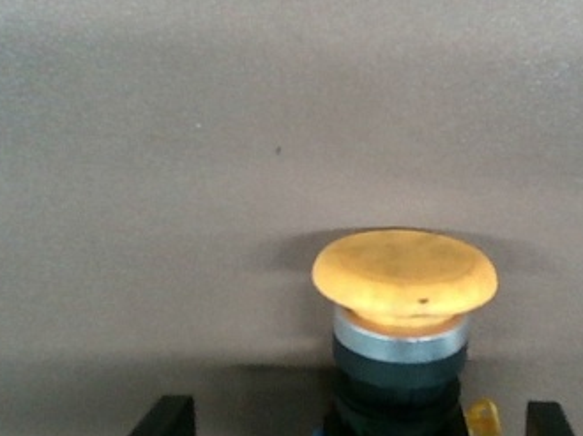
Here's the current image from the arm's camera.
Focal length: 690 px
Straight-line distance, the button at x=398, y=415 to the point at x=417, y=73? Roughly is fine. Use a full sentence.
The 3D distance between the button at x=398, y=415 and the point at x=417, y=73 comes to 7 centimetres.

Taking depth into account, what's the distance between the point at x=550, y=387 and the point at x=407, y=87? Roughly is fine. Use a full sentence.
The distance separating the point at x=550, y=387 and the point at x=407, y=87 is roughly 8 centimetres.

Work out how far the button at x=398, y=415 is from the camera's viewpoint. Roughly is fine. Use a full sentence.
From the viewpoint of this photo, the button at x=398, y=415 is 14 centimetres away.

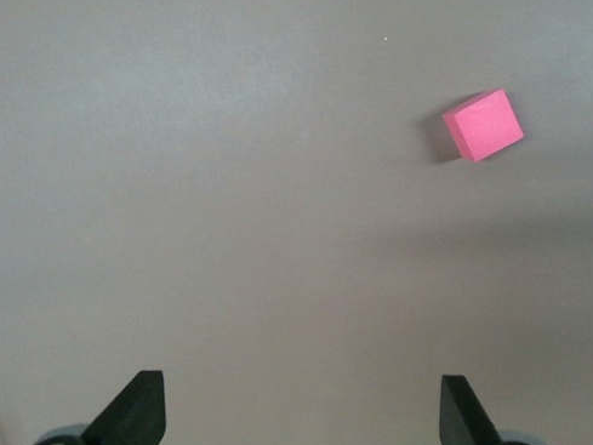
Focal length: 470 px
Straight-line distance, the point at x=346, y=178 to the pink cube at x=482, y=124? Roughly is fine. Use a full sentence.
The 3D distance between the point at x=346, y=178 and the pink cube at x=482, y=124 comes to 17 centimetres.

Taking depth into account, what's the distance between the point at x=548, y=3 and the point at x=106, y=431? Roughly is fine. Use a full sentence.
The distance separating the point at x=548, y=3 and the point at x=106, y=431 is roughly 60 centimetres.

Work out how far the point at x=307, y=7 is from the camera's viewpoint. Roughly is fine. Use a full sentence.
From the viewpoint of this photo, the point at x=307, y=7 is 55 centimetres away.

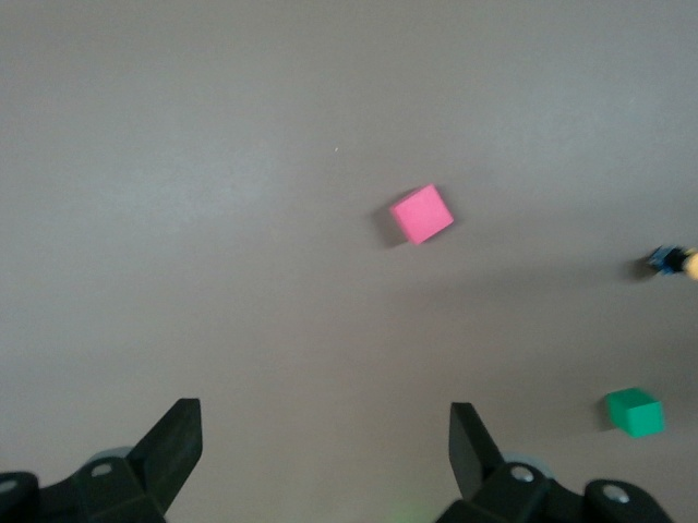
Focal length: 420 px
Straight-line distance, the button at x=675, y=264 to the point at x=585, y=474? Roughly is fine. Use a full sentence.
The 3D distance between the button at x=675, y=264 and the point at x=585, y=474 comes to 37 centimetres.

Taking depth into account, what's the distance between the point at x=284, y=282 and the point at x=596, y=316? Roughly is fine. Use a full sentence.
The distance separating the point at x=284, y=282 and the point at x=596, y=316 is roughly 48 centimetres.

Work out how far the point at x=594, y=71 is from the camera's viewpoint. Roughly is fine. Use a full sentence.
From the viewpoint of this photo, the point at x=594, y=71 is 60 centimetres away.

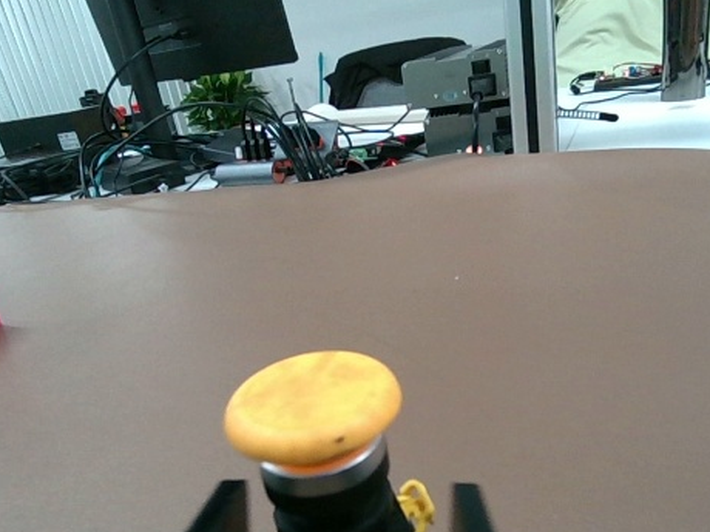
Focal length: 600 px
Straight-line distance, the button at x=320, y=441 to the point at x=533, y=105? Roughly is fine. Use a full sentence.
The 3D distance between the button at x=320, y=441 and the point at x=533, y=105 comes to 51 centimetres.

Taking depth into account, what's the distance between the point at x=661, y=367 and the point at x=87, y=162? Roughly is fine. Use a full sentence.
The distance separating the point at x=661, y=367 and the point at x=87, y=162 is roughly 99 centimetres.

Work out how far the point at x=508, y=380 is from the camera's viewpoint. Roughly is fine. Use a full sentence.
From the viewpoint of this photo, the point at x=508, y=380 is 25 centimetres away.

